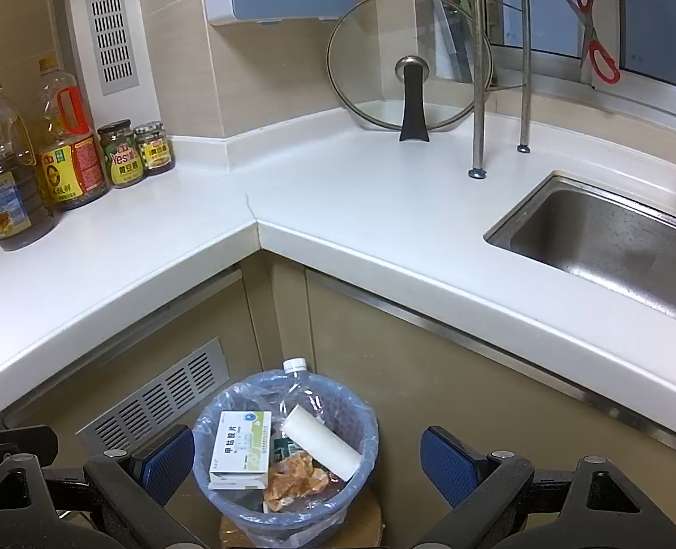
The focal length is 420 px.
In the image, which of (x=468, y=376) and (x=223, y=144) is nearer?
(x=468, y=376)

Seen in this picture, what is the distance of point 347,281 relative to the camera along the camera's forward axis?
44.8 cm

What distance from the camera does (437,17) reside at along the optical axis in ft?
2.674

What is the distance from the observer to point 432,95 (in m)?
0.898

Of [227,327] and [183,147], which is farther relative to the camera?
[183,147]

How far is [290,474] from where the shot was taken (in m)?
0.485

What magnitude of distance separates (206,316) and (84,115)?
45.6cm

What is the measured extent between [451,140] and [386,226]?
17.67 inches

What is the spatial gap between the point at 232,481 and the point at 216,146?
0.531 m

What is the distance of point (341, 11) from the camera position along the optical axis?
68.4 centimetres

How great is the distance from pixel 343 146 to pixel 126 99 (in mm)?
445

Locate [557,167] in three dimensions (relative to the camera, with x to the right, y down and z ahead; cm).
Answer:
(41.4, -20.6, 69.7)

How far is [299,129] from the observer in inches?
30.99

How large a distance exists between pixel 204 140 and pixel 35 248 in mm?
346

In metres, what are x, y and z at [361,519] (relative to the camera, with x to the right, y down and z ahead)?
(0.045, 0.388, 0.591)

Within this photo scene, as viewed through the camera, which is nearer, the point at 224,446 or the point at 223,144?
the point at 224,446

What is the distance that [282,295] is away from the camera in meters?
0.578

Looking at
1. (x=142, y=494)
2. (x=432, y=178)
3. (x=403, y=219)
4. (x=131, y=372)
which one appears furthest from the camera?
(x=432, y=178)

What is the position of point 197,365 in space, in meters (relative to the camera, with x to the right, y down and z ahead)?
(-0.182, 0.117, 0.517)

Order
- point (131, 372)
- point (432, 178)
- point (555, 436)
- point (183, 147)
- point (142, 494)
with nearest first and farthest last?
point (142, 494) < point (555, 436) < point (131, 372) < point (432, 178) < point (183, 147)

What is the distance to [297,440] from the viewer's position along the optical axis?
0.514 meters

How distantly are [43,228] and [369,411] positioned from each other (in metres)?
0.583

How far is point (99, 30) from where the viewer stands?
0.613 metres
